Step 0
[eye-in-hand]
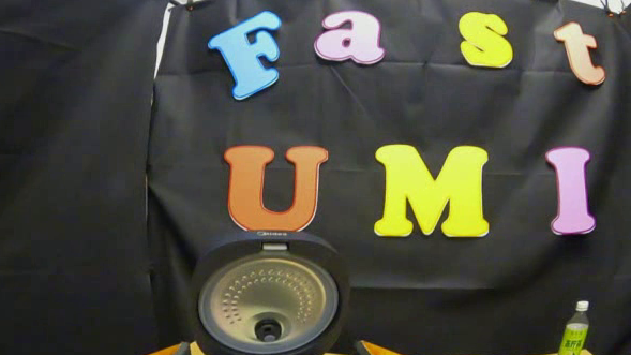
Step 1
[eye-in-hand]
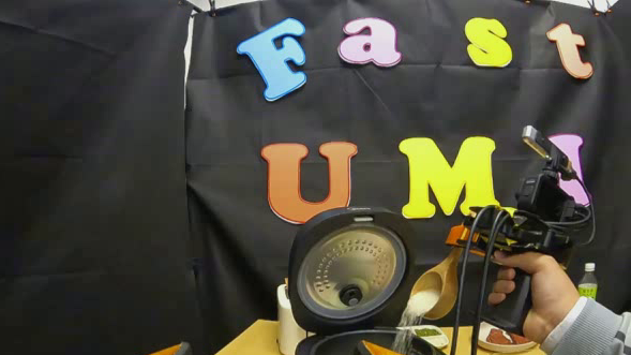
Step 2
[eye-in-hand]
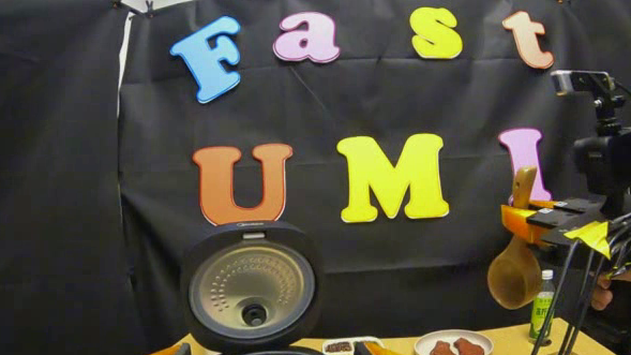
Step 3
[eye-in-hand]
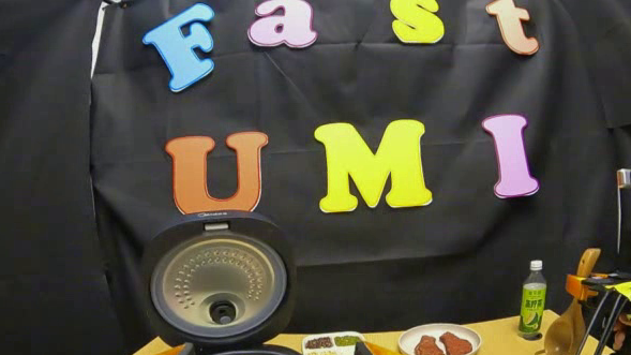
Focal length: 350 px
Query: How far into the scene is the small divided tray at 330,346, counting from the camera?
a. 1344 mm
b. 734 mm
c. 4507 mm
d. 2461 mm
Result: b. 734 mm
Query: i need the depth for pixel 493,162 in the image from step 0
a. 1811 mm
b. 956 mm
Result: b. 956 mm
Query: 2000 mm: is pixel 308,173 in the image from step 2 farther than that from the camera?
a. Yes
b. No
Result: b. No
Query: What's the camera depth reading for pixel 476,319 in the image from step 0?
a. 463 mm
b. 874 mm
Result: b. 874 mm
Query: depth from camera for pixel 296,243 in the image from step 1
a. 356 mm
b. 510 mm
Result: b. 510 mm
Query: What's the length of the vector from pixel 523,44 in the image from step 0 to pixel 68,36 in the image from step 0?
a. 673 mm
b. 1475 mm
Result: b. 1475 mm
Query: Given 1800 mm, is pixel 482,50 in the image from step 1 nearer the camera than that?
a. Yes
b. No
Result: a. Yes
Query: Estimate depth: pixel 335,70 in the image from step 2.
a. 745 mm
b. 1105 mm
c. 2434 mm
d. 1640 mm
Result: b. 1105 mm
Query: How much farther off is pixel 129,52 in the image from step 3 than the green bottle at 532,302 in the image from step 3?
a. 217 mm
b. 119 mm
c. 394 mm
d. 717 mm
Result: c. 394 mm
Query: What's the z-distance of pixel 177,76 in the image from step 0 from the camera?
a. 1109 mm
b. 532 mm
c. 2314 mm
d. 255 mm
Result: a. 1109 mm
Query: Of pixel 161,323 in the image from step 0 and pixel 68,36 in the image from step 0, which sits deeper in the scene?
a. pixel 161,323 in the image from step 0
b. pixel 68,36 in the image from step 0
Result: a. pixel 161,323 in the image from step 0
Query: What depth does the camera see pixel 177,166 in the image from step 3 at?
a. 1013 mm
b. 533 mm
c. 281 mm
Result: a. 1013 mm
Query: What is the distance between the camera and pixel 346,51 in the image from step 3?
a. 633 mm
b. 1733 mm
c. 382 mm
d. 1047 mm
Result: d. 1047 mm
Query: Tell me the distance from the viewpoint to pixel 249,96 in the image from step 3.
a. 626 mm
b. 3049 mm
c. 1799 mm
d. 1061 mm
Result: d. 1061 mm
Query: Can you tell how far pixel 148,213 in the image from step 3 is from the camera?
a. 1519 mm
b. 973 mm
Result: b. 973 mm
